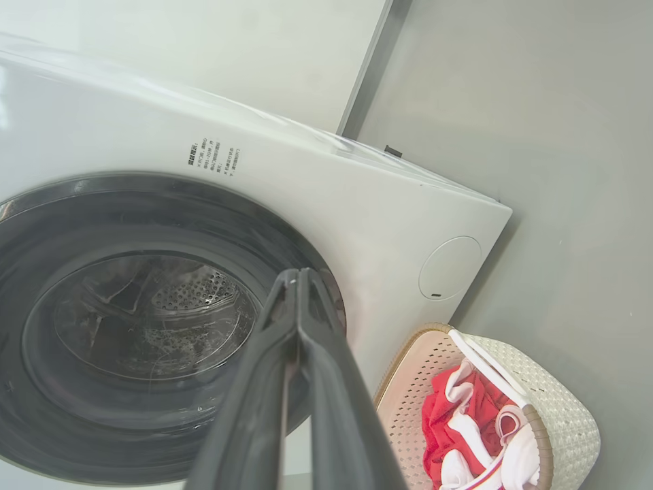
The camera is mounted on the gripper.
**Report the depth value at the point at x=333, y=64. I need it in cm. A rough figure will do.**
95 centimeters

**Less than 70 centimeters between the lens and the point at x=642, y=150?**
Yes

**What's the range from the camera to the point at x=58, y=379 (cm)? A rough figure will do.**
41 centimeters

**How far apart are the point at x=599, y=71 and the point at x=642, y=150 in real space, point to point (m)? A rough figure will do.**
0.15 meters

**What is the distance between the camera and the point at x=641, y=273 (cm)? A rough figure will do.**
39 centimeters

